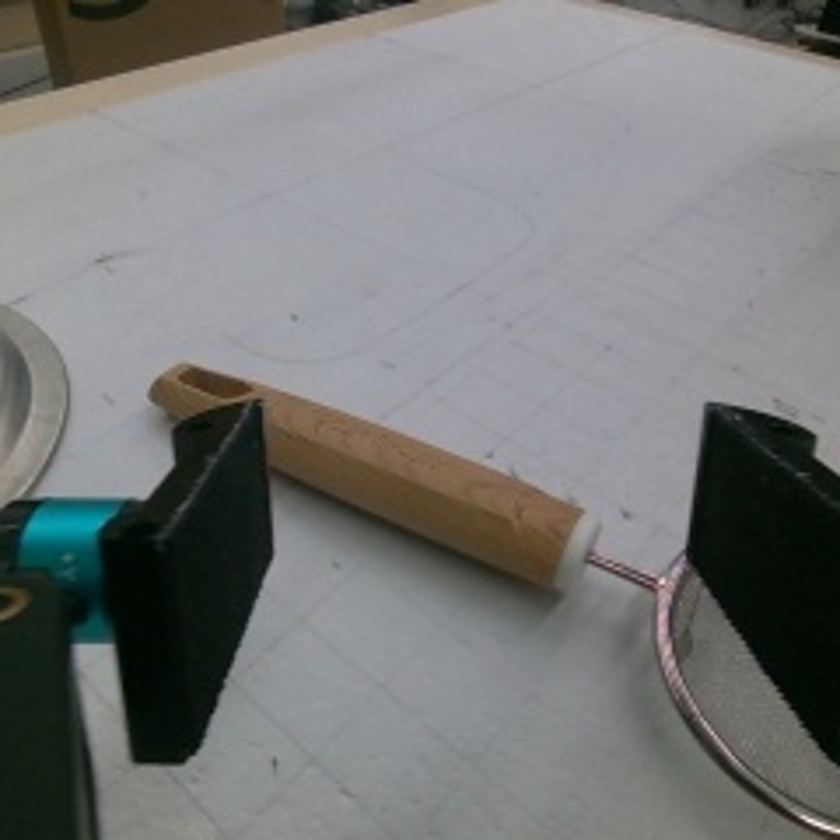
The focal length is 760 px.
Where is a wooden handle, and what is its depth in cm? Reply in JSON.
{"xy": [418, 484], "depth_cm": 17.3}
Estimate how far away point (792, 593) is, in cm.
8.1
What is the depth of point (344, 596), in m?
0.171
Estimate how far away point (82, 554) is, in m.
0.081
